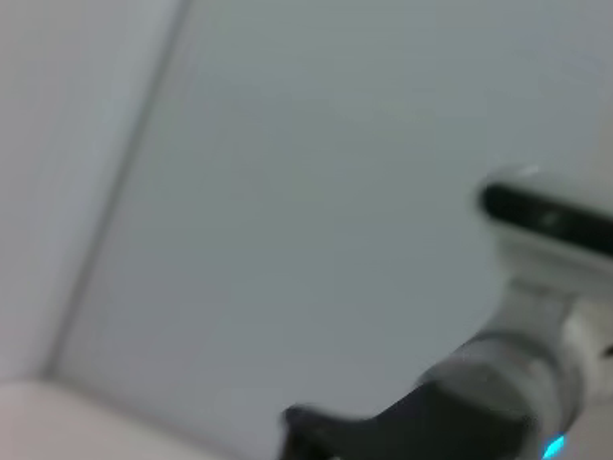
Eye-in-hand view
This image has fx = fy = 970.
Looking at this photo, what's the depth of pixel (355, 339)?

Approximately 33.9 in.

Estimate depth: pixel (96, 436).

Approximately 32.1 in.

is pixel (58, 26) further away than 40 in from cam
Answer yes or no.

No.

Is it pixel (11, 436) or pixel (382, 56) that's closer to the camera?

Pixel (11, 436).

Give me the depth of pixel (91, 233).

Approximately 35.5 in.

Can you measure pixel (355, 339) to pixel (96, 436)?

Approximately 9.1 in.

